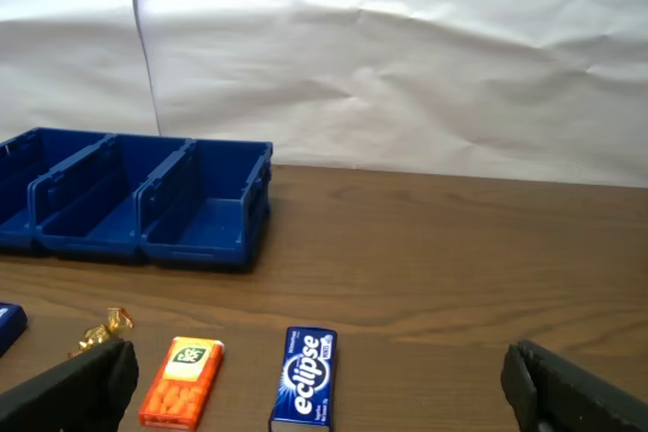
the gold candy left-right relation to gripper - left
the blue three-compartment tray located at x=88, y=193 lateral position vs fingertips - 0.26m to the left
the blue three-compartment tray axial distance ahead of gripper - 0.31m
